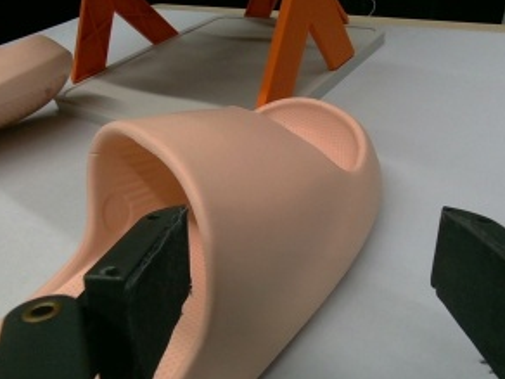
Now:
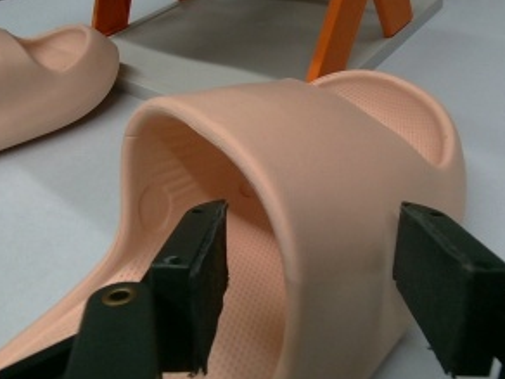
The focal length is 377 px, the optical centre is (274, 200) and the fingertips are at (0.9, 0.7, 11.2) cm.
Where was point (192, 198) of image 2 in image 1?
[150, 205]
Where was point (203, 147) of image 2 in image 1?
[155, 163]
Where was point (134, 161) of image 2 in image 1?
[97, 174]
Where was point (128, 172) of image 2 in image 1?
[92, 182]
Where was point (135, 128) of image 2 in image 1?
[97, 147]
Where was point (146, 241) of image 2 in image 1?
[109, 242]
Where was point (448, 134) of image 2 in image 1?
[362, 146]
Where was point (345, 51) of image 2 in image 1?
[289, 82]
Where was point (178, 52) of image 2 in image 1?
[149, 89]
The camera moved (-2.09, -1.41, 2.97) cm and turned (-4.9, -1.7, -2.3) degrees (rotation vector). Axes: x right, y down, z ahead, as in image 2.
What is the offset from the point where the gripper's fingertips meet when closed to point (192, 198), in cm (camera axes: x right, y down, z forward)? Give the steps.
Match in image 1: (150, 205)
Lens distortion: small
Without the rotation = (150, 205) rotated by (4.9, 1.7, 2.3) degrees = (162, 168)
Parallax in x = 162 − 192 = -30 px
Pixels from centre = 162 − 274 = -112 px
Depth = (focal length × move right − pixels from centre × move ahead) / parallax = (377 × (-2.09) − (-112) × 2.97) / (-30) = (-787.93 − (-332.64)) / (-30) = -455.29 / (-30) = 15.2 cm
Right of the camera = (x − centre x) × depth / focal length = (192 − 274) × 15.2 / 377 = -3.3 cm
Down from the camera = (y − centre y) × depth / focal length = (198 − 200) × 15.2 / 377 = -0.1 cm
From the fingertips = (right, down, depth) − fingertips = (-3.3, -0.1, 15.2) − (0.9, 0.7, 11.2) = (-4.2, -0.8, 4.0) cm
Would the fingertips close on that exact spot? no
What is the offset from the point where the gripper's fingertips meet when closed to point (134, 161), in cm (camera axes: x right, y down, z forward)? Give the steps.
Match in image 1: (97, 174)
Lens distortion: small
Without the rotation = (97, 174) rotated by (4.9, 1.7, 2.3) degrees = (111, 135)
Parallax in y = 135 − 161 = -26 px
Pixels from centre = 135 − 200 = -65 px
Depth = (focal length × move down − pixels from centre × move ahead) / parallax = (377 × (-1.41) − (-65) × 2.97) / (-26) = (-531.57 − (-193.05)) / (-26) = -338.52 / (-26) = 13.0 cm
Right of the camera = (x − centre x) × depth / focal length = (134 − 274) × 13.0 / 377 = -4.8 cm
Down from the camera = (y − centre y) × depth / focal length = (161 − 200) × 13.0 / 377 = -1.3 cm
From the fingertips = (right, down, depth) − fingertips = (-4.8, -1.3, 13.0) − (0.9, 0.7, 11.2) = (-5.7, -2.0, 1.8) cm
Would the fingertips close on that exact spot? no
